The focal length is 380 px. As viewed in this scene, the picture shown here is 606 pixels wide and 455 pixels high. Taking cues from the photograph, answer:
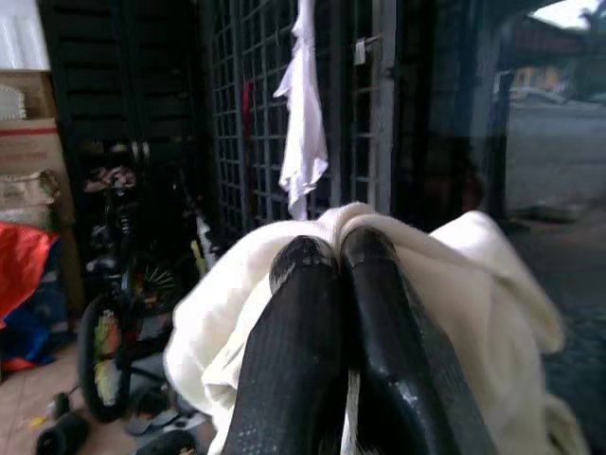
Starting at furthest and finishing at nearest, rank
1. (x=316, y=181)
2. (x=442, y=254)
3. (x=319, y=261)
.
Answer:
(x=316, y=181) > (x=442, y=254) > (x=319, y=261)

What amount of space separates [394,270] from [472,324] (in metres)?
0.030

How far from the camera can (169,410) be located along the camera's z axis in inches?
50.28

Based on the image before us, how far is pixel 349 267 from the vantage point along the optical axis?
80mm

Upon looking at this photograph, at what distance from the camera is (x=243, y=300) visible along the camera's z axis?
114 millimetres

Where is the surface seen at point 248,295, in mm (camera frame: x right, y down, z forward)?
(-16, 21, 114)

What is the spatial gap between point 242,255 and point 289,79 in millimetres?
1243

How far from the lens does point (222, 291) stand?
118 millimetres

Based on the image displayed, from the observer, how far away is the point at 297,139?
4.049ft

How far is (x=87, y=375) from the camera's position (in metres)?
1.102

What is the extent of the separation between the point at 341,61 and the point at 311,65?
0.092 meters

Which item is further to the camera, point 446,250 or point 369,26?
point 369,26

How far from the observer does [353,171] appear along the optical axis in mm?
1212

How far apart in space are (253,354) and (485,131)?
1.058m

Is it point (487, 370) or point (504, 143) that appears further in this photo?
point (504, 143)

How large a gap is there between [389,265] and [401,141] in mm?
1091

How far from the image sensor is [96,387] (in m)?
1.124

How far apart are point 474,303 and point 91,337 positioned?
1278mm

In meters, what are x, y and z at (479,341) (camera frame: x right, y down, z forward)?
(0.040, 0.027, 0.089)

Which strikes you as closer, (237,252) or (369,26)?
(237,252)

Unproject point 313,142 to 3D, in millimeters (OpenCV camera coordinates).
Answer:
(33, -250, 1225)

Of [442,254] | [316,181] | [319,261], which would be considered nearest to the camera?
[319,261]

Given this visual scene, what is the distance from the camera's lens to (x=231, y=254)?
0.401 ft
